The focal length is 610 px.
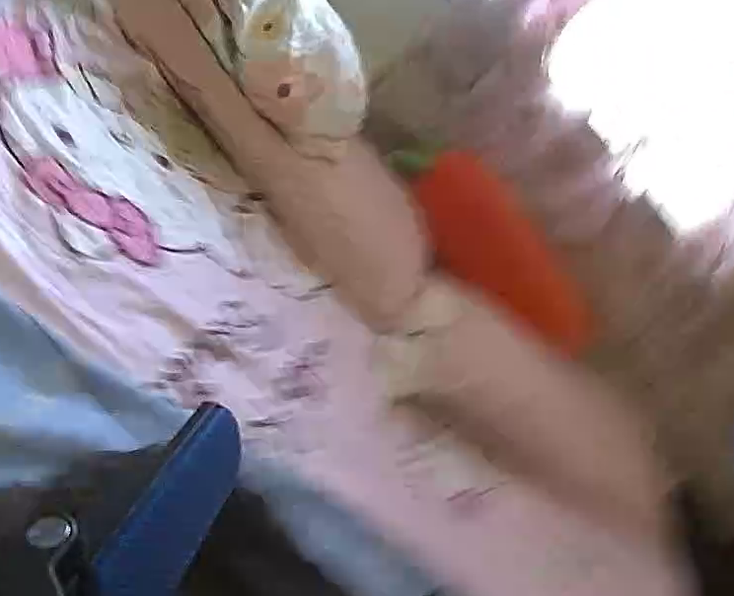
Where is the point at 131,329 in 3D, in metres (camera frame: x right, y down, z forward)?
(-0.195, 0.029, 0.474)

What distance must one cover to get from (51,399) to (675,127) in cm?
110.7

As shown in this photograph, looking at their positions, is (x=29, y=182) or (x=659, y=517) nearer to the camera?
(x=29, y=182)

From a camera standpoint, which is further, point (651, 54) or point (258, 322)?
point (651, 54)

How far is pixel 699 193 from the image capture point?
106.4cm

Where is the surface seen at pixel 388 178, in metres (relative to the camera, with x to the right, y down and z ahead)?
(0.033, -0.198, 0.996)

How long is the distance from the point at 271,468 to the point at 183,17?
0.634m

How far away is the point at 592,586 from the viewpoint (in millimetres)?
741

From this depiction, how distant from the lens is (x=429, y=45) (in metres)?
1.039

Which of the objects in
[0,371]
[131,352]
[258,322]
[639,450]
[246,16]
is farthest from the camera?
[639,450]

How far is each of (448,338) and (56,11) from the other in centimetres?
70.5

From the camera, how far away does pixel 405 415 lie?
0.742 m

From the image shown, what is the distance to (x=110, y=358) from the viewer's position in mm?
431

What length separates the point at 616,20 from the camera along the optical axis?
3.174 ft

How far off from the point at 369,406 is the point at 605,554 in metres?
0.486

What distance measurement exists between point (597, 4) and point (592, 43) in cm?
7.7

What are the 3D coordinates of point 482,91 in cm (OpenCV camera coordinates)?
(20.5, -37.6, 104.5)

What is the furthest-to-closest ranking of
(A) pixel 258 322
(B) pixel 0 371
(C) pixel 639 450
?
(C) pixel 639 450 → (A) pixel 258 322 → (B) pixel 0 371

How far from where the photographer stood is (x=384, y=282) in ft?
2.814

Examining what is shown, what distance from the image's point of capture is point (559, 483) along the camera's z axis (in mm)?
872

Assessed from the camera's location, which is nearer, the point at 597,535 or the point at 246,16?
the point at 246,16

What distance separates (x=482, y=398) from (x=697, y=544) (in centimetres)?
60.8

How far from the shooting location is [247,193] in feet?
2.654
